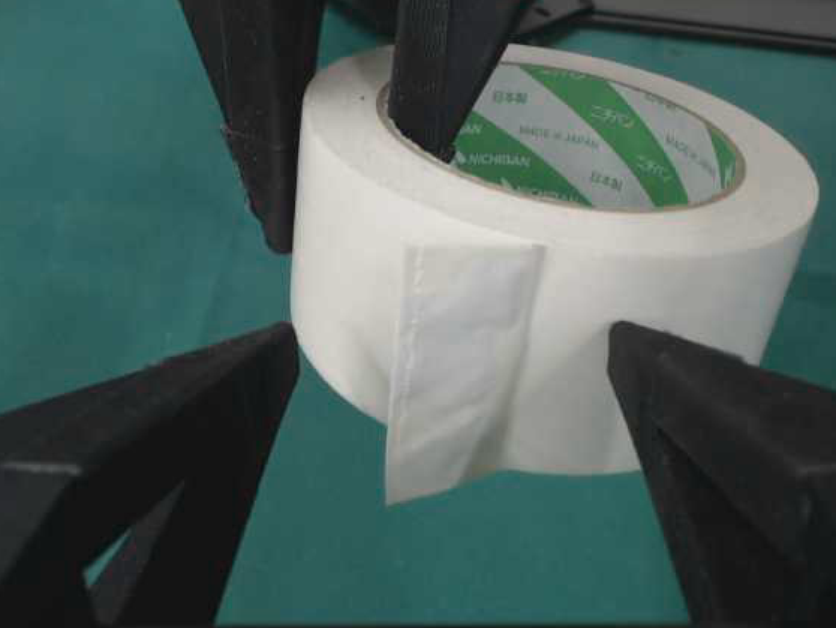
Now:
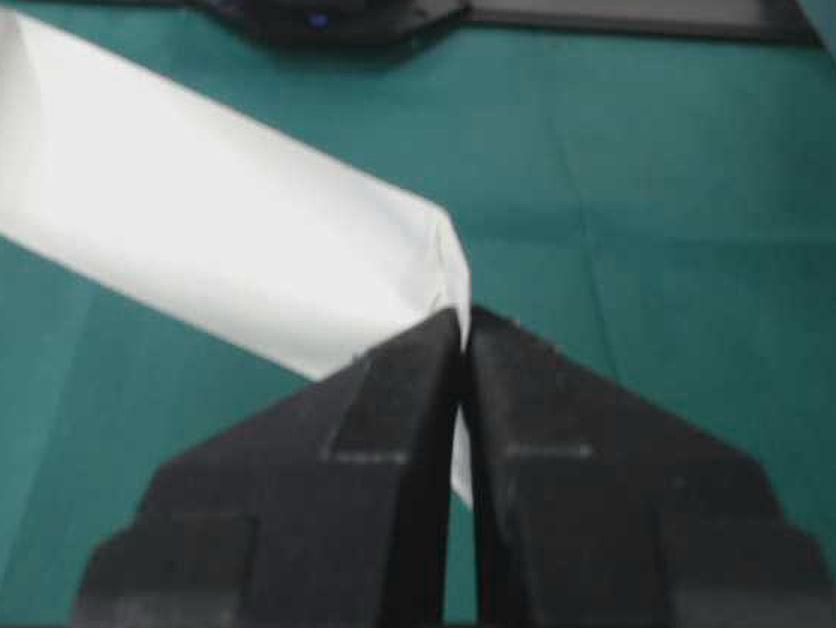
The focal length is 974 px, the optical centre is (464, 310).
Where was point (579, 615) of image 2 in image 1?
on the gripper
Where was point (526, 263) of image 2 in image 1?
hidden
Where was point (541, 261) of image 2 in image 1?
hidden
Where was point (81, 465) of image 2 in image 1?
hidden
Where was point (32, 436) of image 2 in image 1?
hidden
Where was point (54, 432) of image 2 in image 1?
hidden
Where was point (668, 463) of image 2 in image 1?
on the gripper
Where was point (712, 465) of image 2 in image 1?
on the gripper
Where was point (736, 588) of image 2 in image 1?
on the gripper
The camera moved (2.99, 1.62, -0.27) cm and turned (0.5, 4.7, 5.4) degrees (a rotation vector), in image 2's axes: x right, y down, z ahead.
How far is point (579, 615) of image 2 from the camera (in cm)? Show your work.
Match in image 1: it moves with the camera, so can't triangulate
Estimated depth ~ 7.0 cm
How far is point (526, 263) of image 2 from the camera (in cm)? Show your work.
Match in image 1: hidden, so can't triangulate
Estimated depth ~ 43.2 cm
